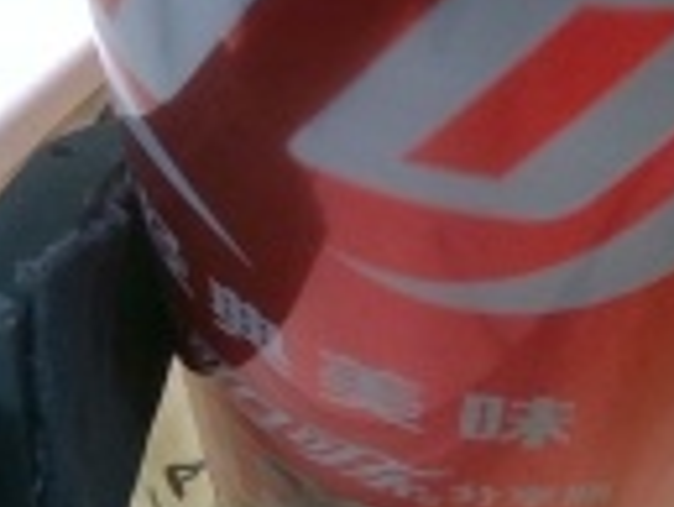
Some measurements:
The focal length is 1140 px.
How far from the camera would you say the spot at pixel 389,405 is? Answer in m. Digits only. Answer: 0.074
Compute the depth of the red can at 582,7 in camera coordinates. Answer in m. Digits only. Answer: 0.047
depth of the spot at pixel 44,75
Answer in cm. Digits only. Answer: 13.1
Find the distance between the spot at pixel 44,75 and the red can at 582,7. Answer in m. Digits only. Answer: 0.095
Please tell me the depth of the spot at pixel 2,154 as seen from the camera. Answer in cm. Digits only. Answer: 13.1
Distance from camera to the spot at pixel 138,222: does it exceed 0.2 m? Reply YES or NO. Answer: NO
